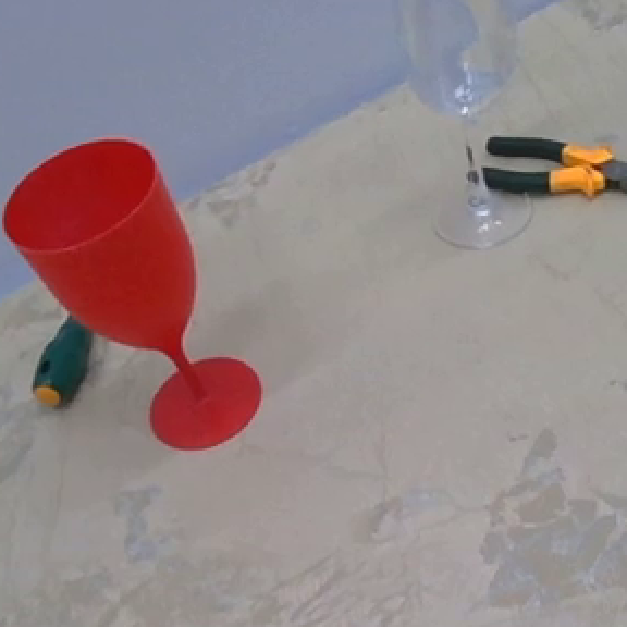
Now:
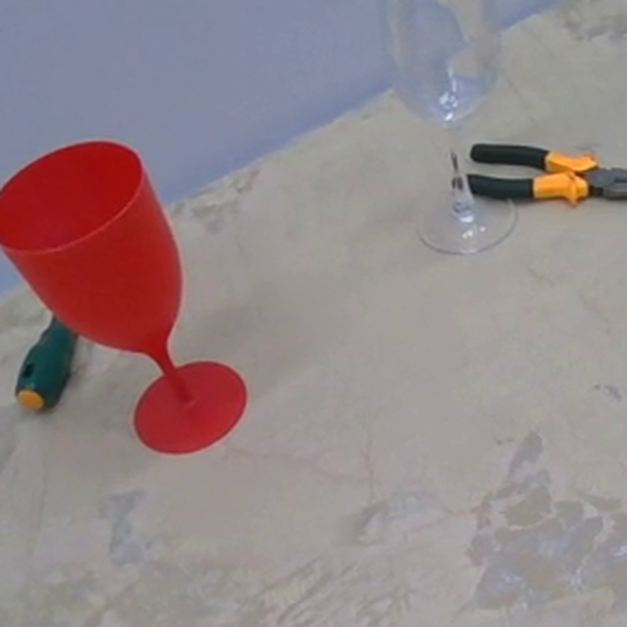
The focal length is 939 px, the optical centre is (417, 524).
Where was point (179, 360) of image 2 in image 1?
[194, 356]
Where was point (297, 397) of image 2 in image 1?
[311, 393]
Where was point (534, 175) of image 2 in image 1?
[551, 168]
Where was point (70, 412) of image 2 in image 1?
[86, 408]
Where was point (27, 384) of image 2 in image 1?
[44, 380]
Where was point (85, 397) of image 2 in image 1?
[102, 392]
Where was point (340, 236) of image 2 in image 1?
[355, 230]
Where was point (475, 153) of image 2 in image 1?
[491, 146]
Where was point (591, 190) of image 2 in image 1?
[608, 183]
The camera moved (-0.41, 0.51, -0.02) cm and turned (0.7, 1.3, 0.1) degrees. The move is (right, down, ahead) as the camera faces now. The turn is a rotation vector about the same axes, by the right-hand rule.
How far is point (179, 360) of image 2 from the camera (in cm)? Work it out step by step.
Same point in image 1: (194, 356)
Lens distortion: small
With the camera's turn undone = (194, 356) rotated by (-0.7, -1.3, -0.1) degrees = (172, 367)
Disparity in x = 172 - 179 = -7 px, too small to triangulate
Depth: about 62.3 cm
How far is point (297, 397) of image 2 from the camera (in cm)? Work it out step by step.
Same point in image 1: (311, 393)
Lens distortion: small
With the camera's turn undone = (311, 393) rotated by (-0.7, -1.3, -0.1) degrees = (289, 405)
Disparity in x = 289 - 297 = -8 px, too small to triangulate
Depth: about 58.7 cm
